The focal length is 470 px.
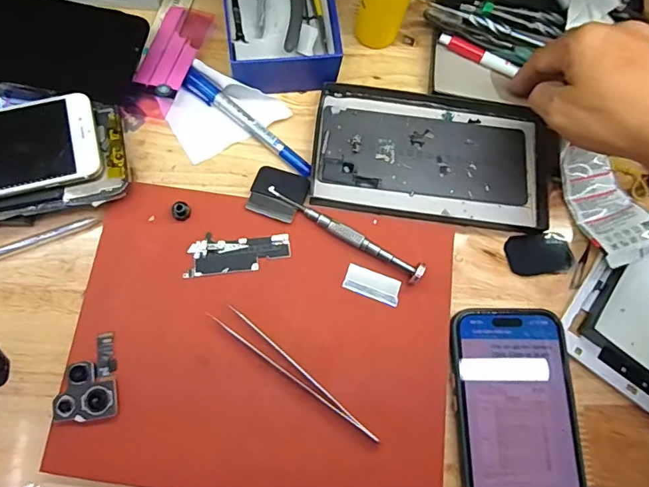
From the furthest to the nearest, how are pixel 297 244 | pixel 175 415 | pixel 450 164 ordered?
pixel 450 164, pixel 297 244, pixel 175 415

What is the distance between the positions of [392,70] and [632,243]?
21.7 centimetres

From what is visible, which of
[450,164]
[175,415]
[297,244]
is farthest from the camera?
[450,164]

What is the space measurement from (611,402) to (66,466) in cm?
35.9

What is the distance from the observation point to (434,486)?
0.304 m

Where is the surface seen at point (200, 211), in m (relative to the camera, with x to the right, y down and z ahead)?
(-0.090, -0.023, 0.333)

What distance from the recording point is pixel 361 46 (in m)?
0.392

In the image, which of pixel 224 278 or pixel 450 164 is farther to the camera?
pixel 450 164

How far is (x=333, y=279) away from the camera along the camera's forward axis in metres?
0.329

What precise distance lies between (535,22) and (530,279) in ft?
0.701

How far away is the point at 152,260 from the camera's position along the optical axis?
0.316 meters

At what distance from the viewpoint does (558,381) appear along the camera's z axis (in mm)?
324

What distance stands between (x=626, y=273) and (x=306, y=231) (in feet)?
0.742

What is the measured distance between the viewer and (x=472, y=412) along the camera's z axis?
31.6cm

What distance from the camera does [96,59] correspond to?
1.762 feet

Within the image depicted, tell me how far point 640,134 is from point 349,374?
0.217 meters

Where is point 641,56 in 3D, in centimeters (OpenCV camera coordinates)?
(17.7, -10.5, 27.9)

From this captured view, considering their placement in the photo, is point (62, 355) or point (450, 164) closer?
point (62, 355)

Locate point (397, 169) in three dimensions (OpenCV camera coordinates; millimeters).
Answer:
(54, -56, 364)

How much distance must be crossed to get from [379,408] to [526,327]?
0.116 metres

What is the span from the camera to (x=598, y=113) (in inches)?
11.33

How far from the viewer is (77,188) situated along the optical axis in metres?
0.308

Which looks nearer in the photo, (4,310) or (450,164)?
(4,310)
